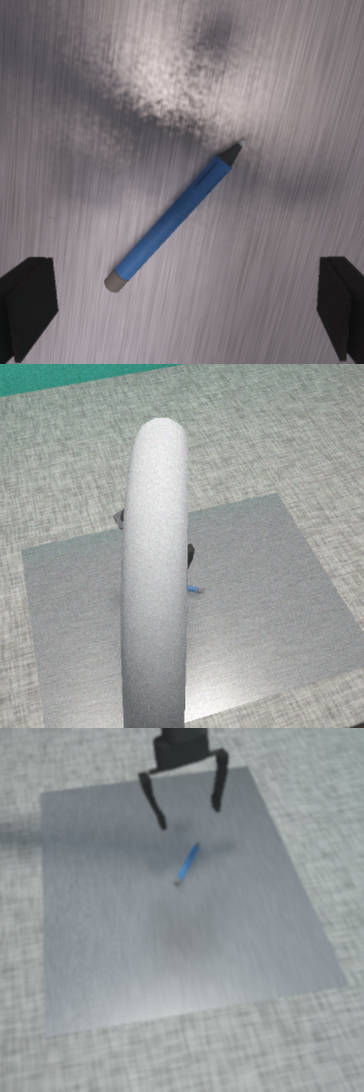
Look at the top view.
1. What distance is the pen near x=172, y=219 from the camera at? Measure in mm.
208 millimetres.
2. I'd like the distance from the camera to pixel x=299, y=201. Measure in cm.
21.5 centimetres.
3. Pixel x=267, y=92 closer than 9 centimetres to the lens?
No.
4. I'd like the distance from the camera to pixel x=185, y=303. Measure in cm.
23.4 centimetres.
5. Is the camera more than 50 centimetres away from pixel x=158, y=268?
No.
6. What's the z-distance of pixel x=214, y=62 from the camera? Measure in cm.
19.6 centimetres.
